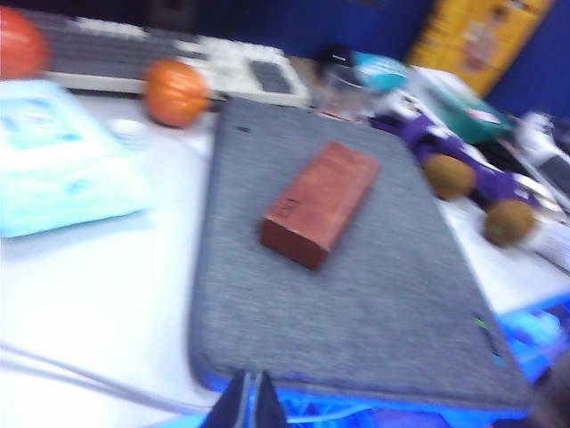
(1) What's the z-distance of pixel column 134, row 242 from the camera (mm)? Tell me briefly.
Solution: Maybe 349 mm.
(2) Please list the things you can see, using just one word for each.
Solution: block, mat, keyboard, table, packet, cable, gripper
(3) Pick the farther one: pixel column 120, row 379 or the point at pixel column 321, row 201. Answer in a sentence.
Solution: It's the point at pixel column 321, row 201.
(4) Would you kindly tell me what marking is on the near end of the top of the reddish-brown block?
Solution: A small dark mark
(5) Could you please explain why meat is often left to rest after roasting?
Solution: Resting helps the meat keep more of its juices when it is sliced.
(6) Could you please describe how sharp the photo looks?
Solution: Rather blurry
